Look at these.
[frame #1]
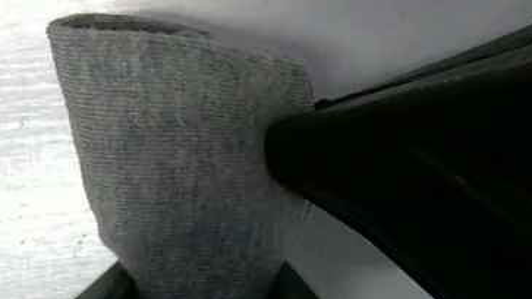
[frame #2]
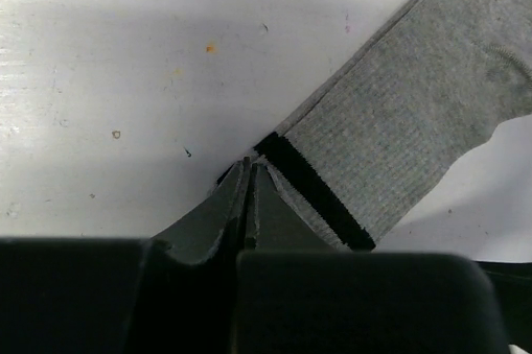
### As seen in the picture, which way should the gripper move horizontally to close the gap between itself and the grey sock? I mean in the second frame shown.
right

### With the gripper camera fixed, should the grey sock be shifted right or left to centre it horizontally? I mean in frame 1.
right

